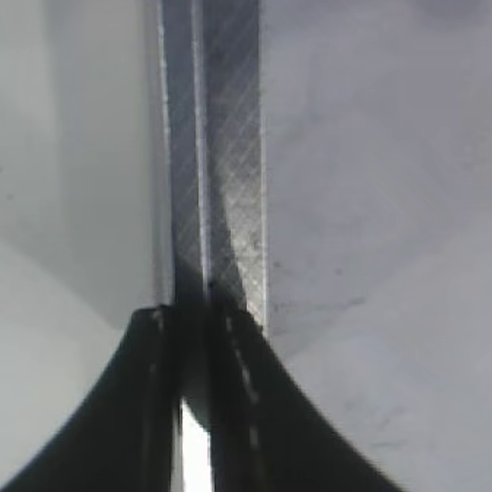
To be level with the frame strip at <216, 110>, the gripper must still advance 0.5 inches.
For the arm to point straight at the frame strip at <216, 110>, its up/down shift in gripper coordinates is 1.7 inches up.
